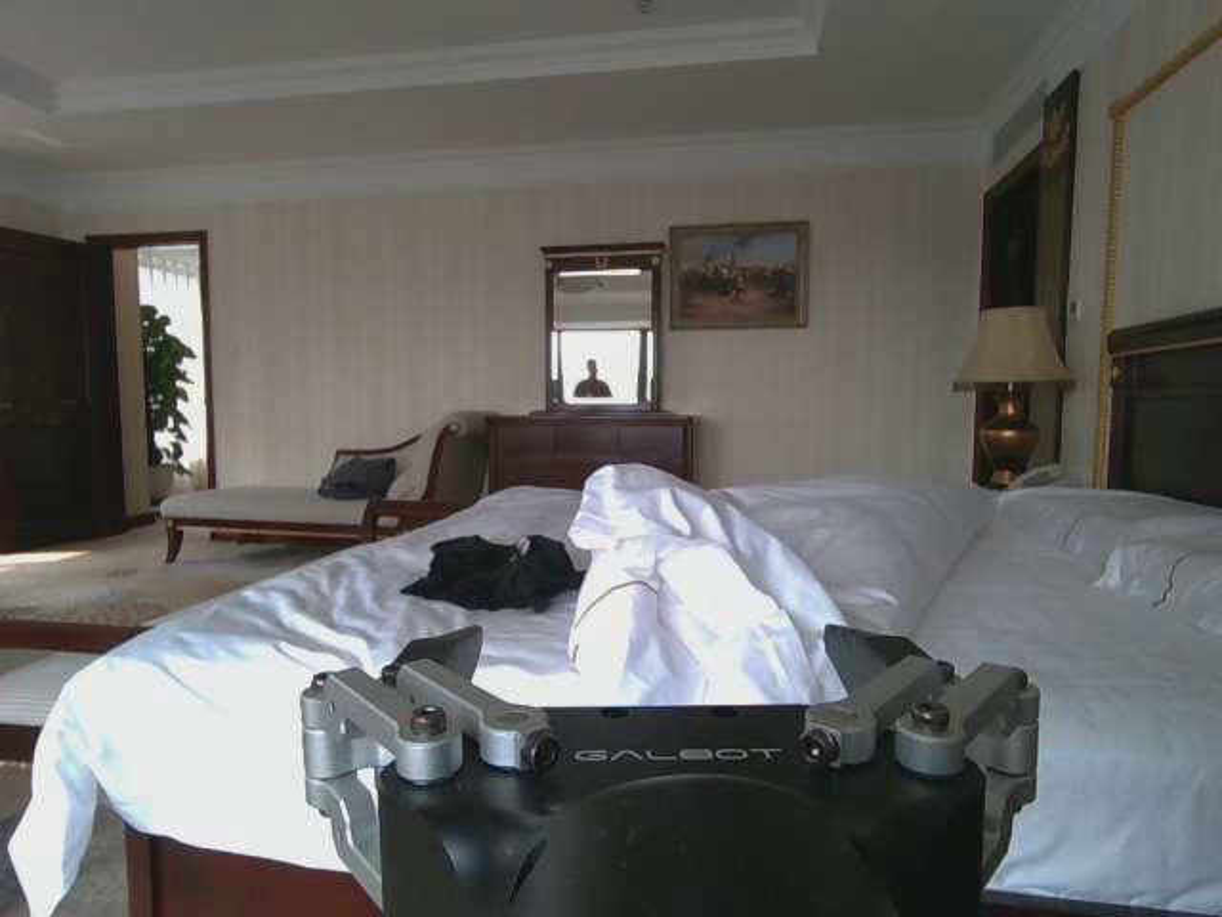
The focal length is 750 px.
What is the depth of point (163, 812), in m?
0.977
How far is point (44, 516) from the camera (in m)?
4.848
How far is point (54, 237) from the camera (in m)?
4.889
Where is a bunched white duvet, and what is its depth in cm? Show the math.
Location: (678, 583)
Endpoints: (583, 585), (821, 585)
Apparent span = 821 − 583 = 238 px
True span ≈ 29.7 cm
Distance from the camera = focal length × true span ÷ apparent span = 750 × 29.7 ÷ 238 = 93.6 cm
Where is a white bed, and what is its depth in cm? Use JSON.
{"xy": [212, 669], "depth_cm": 98.3}
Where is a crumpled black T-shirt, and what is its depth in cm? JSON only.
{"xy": [493, 570], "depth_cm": 133.6}
